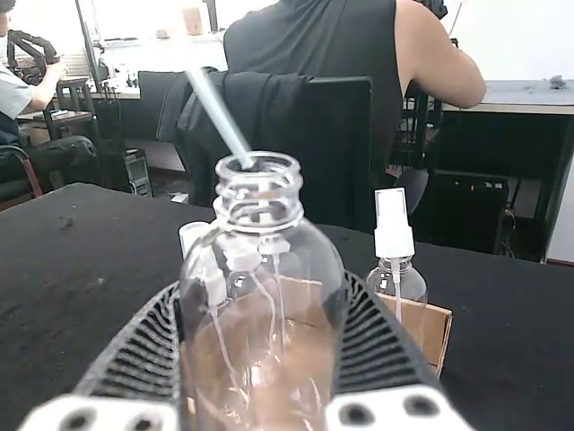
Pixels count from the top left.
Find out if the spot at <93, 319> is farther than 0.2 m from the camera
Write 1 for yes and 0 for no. 1
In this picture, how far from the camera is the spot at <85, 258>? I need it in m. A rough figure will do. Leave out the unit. 0.50
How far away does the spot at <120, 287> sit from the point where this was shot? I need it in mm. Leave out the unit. 436
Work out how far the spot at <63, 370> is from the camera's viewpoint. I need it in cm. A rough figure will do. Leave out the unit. 34
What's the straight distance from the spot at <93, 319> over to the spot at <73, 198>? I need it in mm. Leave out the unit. 360
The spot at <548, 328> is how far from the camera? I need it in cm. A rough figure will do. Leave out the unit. 32
